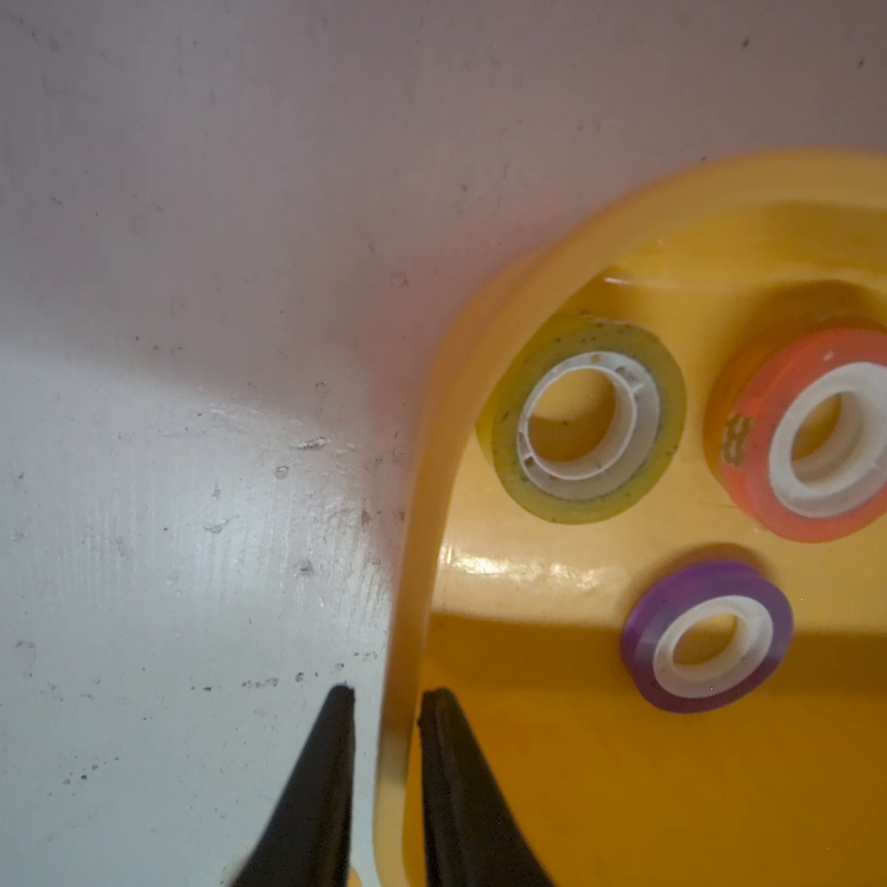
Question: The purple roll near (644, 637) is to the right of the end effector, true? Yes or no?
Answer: Yes.

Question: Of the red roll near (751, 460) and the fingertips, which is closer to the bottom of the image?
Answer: The fingertips.

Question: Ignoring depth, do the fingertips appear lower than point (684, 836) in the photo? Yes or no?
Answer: No.

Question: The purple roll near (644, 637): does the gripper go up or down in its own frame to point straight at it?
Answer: Down.

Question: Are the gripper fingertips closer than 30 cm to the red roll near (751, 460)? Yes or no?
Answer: Yes.

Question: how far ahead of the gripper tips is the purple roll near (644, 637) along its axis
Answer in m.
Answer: Around 0.054 m.

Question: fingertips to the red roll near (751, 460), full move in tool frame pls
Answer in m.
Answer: Right: 0.098 m / up: 0.024 m / forward: 0.053 m.

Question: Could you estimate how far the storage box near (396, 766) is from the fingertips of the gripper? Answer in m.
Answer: Around 0.012 m.

